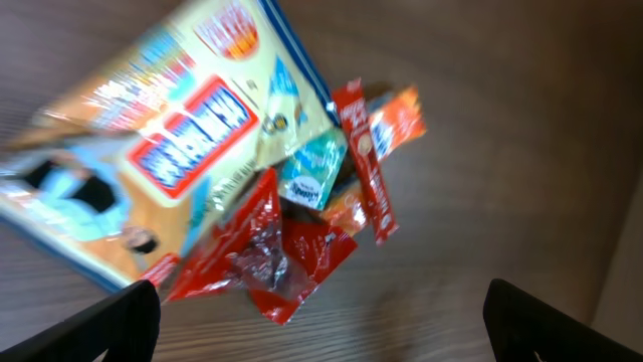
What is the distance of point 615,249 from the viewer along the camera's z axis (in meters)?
0.747

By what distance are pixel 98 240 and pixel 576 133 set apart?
677 millimetres

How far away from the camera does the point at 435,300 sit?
44.9 centimetres

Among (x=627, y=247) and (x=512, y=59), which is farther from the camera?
(x=627, y=247)

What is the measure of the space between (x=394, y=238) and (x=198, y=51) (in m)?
0.284

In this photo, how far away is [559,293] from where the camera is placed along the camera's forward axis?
2.115 feet

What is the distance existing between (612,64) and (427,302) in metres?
0.526

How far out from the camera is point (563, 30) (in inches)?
18.39

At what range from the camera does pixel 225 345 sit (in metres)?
0.305

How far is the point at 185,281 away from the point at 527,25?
499 millimetres

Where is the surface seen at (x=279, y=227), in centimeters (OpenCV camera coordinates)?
(-3.0, 3.2, 23.2)

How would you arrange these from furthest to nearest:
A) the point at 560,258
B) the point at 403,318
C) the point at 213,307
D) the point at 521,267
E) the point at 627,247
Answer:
1. the point at 627,247
2. the point at 560,258
3. the point at 521,267
4. the point at 403,318
5. the point at 213,307

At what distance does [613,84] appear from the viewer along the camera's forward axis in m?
0.576

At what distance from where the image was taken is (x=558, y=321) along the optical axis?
0.068 m

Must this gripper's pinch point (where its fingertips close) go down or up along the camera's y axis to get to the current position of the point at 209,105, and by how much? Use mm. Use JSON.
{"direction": "up", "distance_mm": 85}

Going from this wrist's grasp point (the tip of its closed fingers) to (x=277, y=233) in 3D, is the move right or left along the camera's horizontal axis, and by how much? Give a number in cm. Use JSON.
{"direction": "left", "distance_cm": 3.1}

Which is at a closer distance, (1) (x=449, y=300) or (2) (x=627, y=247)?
(1) (x=449, y=300)

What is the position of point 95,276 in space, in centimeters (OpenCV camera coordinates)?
(-15.0, 6.2, 21.4)

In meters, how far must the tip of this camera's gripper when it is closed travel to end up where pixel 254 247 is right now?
0.140

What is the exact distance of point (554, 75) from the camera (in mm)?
479

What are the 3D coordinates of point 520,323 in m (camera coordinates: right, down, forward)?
(0.048, 0.034, 0.078)

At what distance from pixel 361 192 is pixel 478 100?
0.720ft

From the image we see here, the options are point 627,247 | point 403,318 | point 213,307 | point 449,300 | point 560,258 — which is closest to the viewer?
point 213,307

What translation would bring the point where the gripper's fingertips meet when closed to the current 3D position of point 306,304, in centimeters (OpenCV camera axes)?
(-1.5, 9.4, 24.6)

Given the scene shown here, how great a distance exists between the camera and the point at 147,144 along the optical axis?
0.701 ft

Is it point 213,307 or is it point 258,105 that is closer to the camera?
point 258,105

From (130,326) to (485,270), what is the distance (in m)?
0.521
